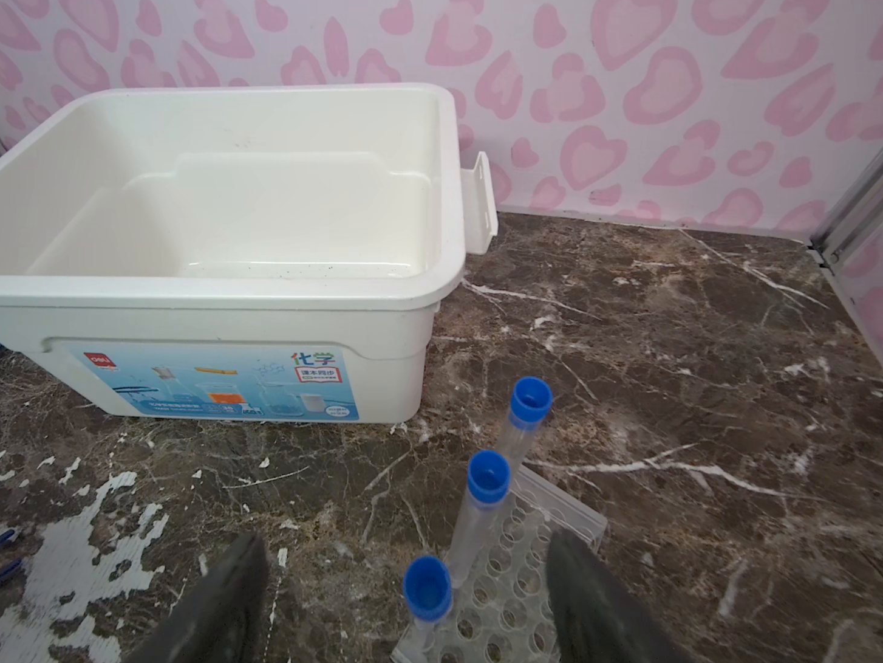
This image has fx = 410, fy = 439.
Input: Along the approach direction, how far is the large white bin at 210,248 past the fingertips? I need it in cm.
Output: I'd say 37.7 centimeters.
Input: Does reaching the large white bin at 210,248 mean moving the hand left or right?
Output: That's left.
